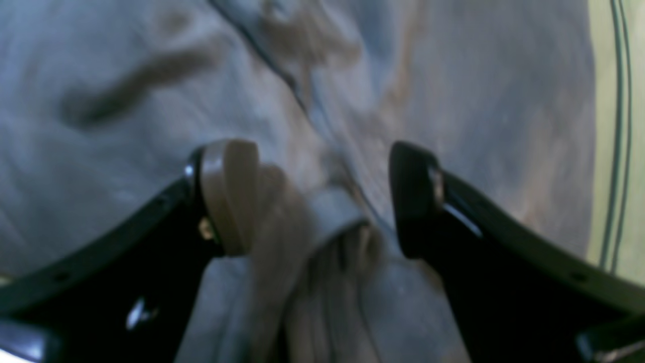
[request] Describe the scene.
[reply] Two dark gripper fingers reach in from the bottom of the view over a crumpled piece of grey-blue fabric. The fabric has folds and seam-like lines, and fills most of the view. A pale yellow-green surface with dark stripes shows along the right edge.
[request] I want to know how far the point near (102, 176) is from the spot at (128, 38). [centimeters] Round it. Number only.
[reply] 9
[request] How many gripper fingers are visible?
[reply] There are two gripper fingers visible.
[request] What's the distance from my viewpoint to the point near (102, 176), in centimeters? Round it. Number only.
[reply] 16
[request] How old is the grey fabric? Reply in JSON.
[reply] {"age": null, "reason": "The fabric's age can't be told from the photo."}
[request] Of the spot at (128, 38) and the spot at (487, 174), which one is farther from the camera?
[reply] spot at (128, 38)
